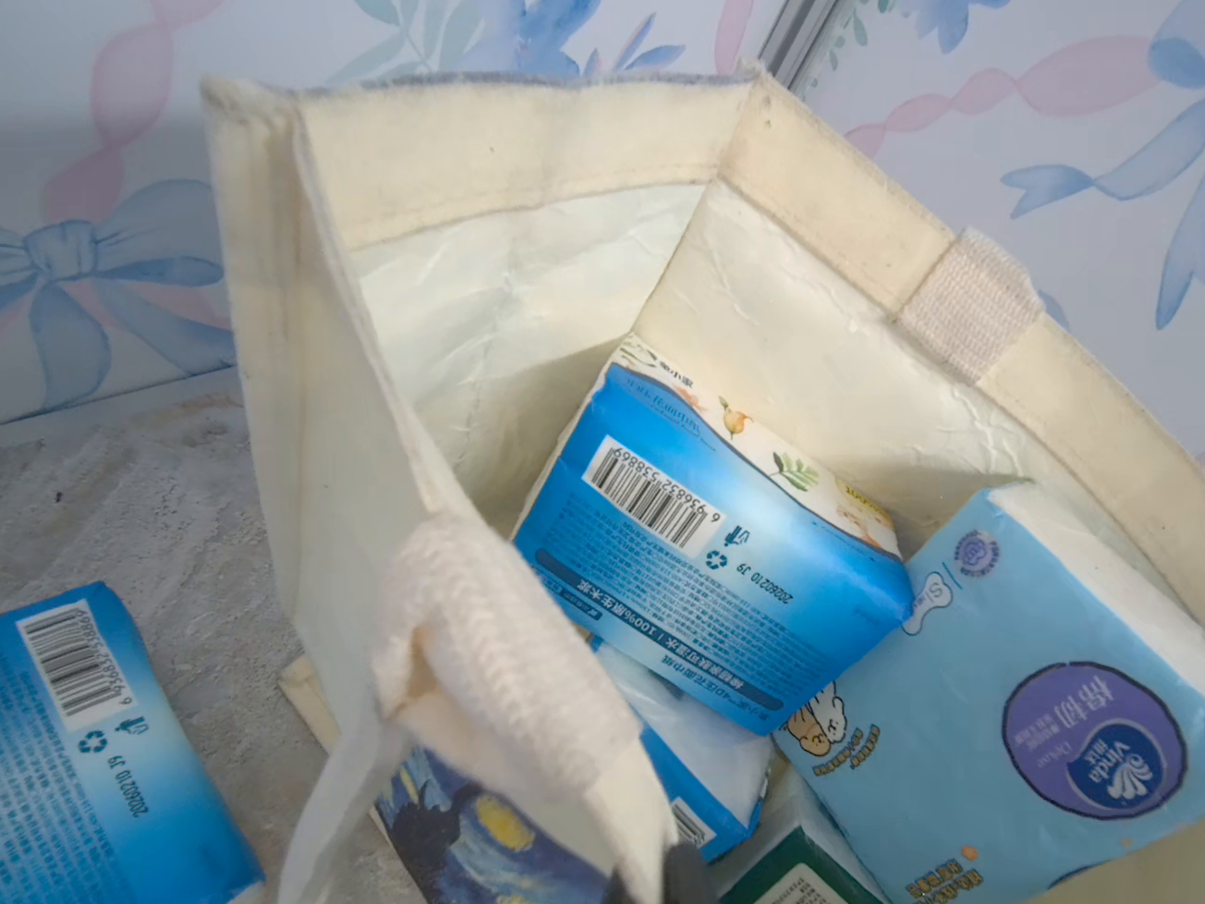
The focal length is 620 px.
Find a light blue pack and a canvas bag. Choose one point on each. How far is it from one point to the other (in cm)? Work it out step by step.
Light blue pack: pixel (1052, 724), depth ≈ 19.6 cm
Canvas bag: pixel (461, 226), depth ≈ 13.6 cm
Offset across the image ≈ 20.7 cm
Depth offset = 19.6 - 13.6 = 6.0 cm
Straight-line distance = sqrt(offset across the image^2 + depth offset^2) = sqrt(20.7^2 + 6.0^2) = 21.6 cm
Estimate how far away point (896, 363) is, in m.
0.221
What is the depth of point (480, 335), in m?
0.172
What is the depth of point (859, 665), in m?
0.238
